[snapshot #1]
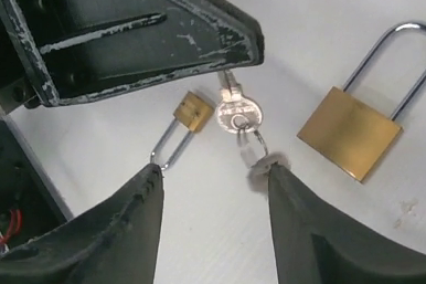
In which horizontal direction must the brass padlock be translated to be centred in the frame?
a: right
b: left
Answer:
b
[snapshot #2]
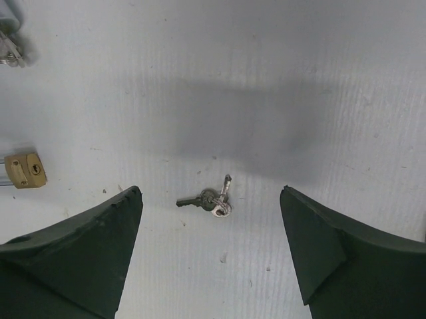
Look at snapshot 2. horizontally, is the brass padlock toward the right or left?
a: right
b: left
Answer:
b
